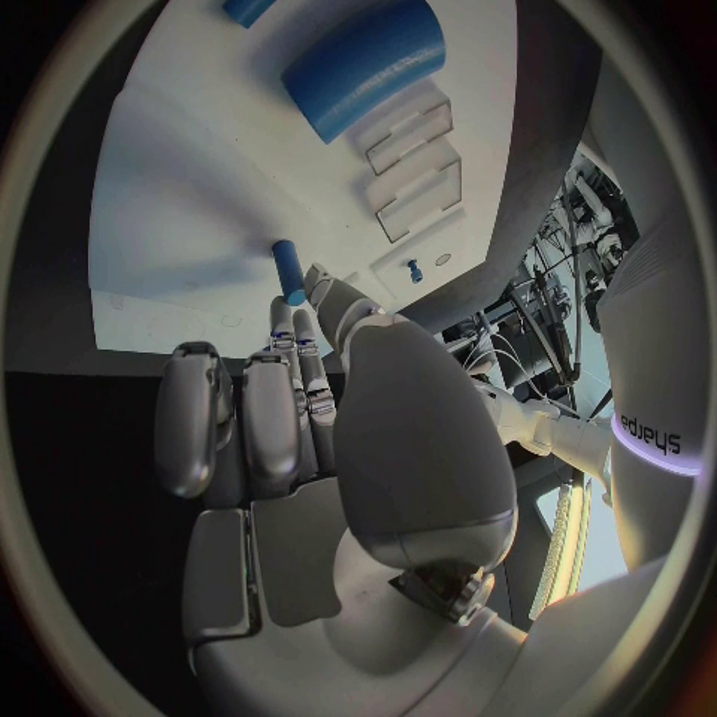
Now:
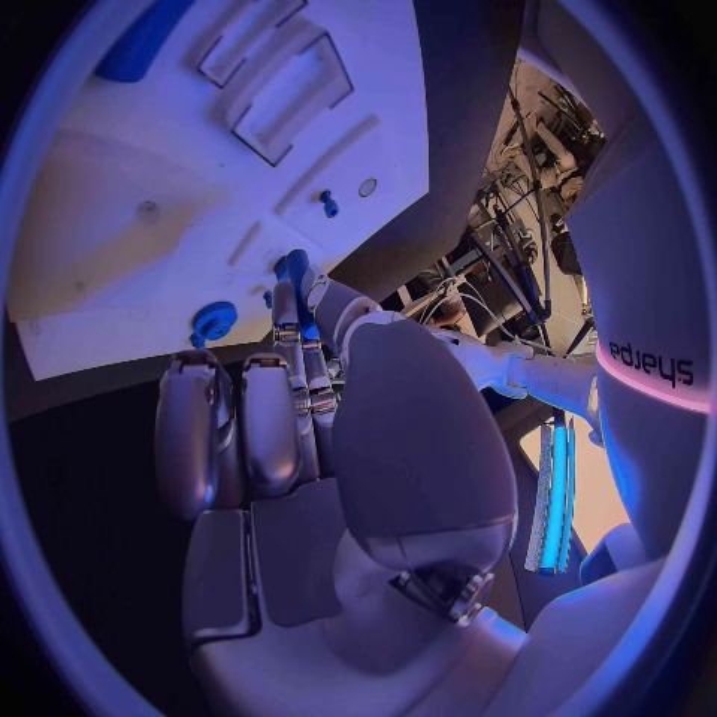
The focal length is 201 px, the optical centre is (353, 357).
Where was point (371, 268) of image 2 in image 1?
[423, 316]
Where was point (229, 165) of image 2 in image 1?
[352, 227]
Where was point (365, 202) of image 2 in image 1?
[437, 269]
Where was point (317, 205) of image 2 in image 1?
[404, 269]
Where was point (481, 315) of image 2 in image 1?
[512, 368]
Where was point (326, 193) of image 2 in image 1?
[413, 261]
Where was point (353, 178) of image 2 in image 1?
[435, 252]
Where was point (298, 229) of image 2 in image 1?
[382, 283]
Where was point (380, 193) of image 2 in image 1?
[450, 263]
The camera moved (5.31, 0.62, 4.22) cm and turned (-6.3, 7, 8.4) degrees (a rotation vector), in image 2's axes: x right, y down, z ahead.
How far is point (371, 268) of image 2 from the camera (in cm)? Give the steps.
Match in image 1: (423, 316)
Lens distortion: too large to triangulate
Depth: about 40.6 cm
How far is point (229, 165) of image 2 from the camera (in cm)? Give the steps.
Match in image 1: (352, 227)
Lens distortion: too large to triangulate
Depth: about 9.8 cm
